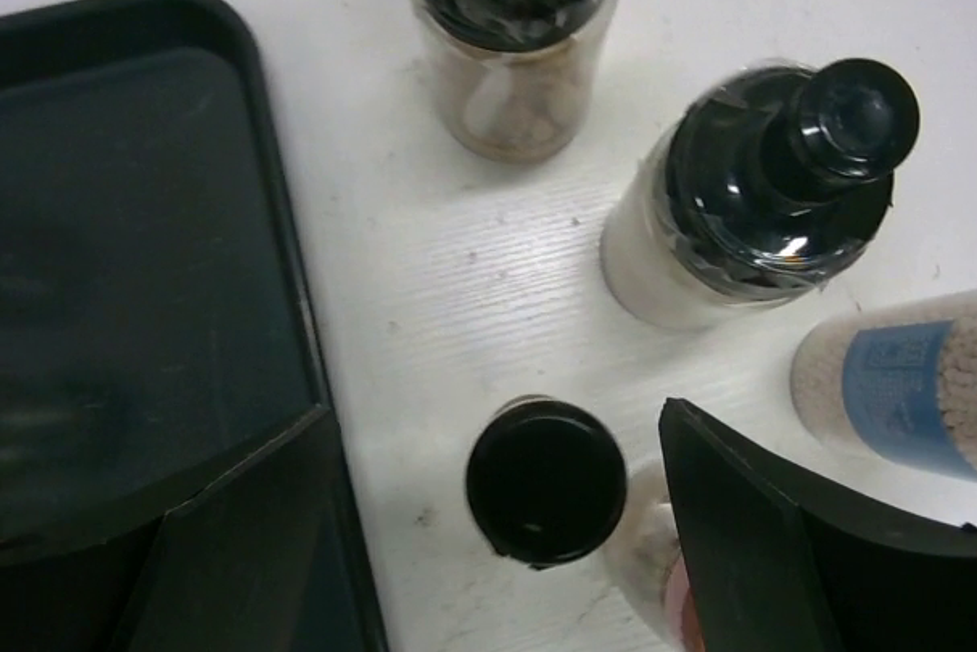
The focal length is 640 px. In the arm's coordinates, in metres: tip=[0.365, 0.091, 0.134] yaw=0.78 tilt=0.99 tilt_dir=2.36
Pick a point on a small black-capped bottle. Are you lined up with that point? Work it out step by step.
Small black-capped bottle: pixel (546, 480)
Where the gripper would land if lowered straight down: (497, 417)
Error right in the picture ≈ 0.011 m
Error up in the picture ≈ -0.015 m
Picture right, in the arm's axes = (cos(yaw), sin(yaw)) = (cos(0.78), sin(0.78)) = (0.711, 0.703)
Picture up, in the arm's axes = (-sin(yaw), cos(yaw)) = (-0.703, 0.711)
Move = error right * picture right + error up * picture up = 0.011 * (0.711, 0.703) + (-0.015) * (-0.703, 0.711) = (0.018, -0.003) m
New position = tip + move = (0.365, 0.091) + (0.018, -0.003) = (0.383, 0.088) m
Length of the move = sqrt(0.018^2 + (-0.003)^2) = 0.018 m
Lined up (within 0.02 m)? 0.018 < 0.02, so yes
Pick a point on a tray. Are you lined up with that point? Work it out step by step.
Tray: pixel (147, 234)
Where the gripper would land if lowered straight down: (497, 417)
Error right in the picture ≈ -0.153 m
Error up in the picture ≈ 0.077 m
Picture right, in the arm's axes = (cos(yaw), sin(yaw)) = (cos(0.78), sin(0.78)) = (0.711, 0.703)
Picture up, in the arm's axes = (-sin(yaw), cos(yaw)) = (-0.703, 0.711)
Move = error right * picture right + error up * picture up = -0.153 * (0.711, 0.703) + 0.077 * (-0.703, 0.711) = (-0.163, -0.053) m
New position = tip + move = (0.365, 0.091) + (-0.163, -0.053) = (0.202, 0.038) m
Length of the move = sqrt((-0.163)^2 + (-0.053)^2) = 0.171 m
Lined up (within 0.02 m)? 0.171 >= 0.02, so no
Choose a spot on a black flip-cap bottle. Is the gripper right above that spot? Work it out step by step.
Black flip-cap bottle: pixel (773, 185)
Where the gripper would land if lowered straight down: (497, 417)
Error right in the picture ≈ 0.064 m
Error up in the picture ≈ 0.052 m
Picture right, in the arm's axes = (cos(yaw), sin(yaw)) = (cos(0.78), sin(0.78)) = (0.711, 0.703)
Picture up, in the arm's axes = (-sin(yaw), cos(yaw)) = (-0.703, 0.711)
Move = error right * picture right + error up * picture up = 0.064 * (0.711, 0.703) + 0.052 * (-0.703, 0.711) = (0.009, 0.082) m
New position = tip + move = (0.365, 0.091) + (0.009, 0.082) = (0.374, 0.173) m
Length of the move = sqrt(0.009^2 + 0.082^2) = 0.082 m
Lined up (within 0.02 m)? 0.082 >= 0.02, so no
